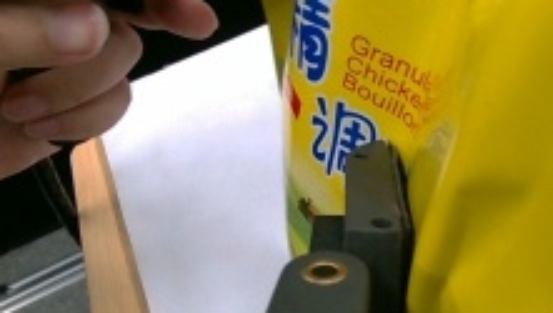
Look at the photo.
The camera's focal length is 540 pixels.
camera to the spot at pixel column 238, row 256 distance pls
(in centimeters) 27 centimeters
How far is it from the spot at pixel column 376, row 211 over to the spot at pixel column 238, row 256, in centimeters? 19 centimeters
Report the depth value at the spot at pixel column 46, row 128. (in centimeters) 23 centimeters
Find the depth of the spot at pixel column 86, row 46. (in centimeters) 17 centimeters
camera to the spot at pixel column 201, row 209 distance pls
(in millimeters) 304 millimeters
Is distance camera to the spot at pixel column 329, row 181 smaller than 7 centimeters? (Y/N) N
